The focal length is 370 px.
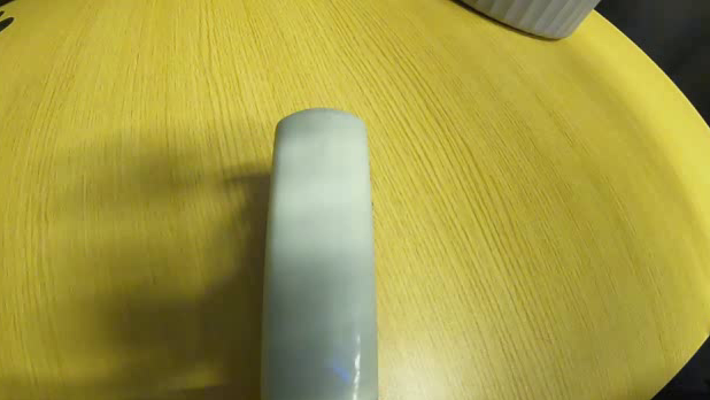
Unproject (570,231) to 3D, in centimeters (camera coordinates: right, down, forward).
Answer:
(13.3, 1.8, 19.8)

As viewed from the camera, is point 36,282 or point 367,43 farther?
point 367,43

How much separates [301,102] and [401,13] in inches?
6.12

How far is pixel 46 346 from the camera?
0.118 metres

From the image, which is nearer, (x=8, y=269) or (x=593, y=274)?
(x=8, y=269)

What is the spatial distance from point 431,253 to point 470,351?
0.058 m

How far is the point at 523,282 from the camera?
0.177m

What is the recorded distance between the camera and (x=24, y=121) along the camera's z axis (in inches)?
6.87

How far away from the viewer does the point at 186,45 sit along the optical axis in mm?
223

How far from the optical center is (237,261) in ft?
0.518

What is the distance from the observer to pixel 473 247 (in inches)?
7.13

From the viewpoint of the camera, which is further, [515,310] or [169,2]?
[169,2]

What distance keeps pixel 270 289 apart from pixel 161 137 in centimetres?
13.3

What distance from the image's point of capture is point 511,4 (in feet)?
0.898

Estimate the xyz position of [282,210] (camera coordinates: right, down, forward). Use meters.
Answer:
(-0.023, 0.004, 0.117)

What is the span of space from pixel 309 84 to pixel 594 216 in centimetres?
20.7

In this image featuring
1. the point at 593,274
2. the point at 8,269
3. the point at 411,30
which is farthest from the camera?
the point at 411,30

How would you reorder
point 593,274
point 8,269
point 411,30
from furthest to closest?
point 411,30 > point 593,274 > point 8,269

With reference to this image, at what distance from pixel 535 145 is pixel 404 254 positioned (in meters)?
0.133

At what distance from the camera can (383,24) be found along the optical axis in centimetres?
26.4

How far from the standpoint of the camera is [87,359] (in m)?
0.121

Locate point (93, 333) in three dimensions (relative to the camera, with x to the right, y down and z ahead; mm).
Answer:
(-120, 68, 128)

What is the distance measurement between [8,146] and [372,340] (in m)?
0.262
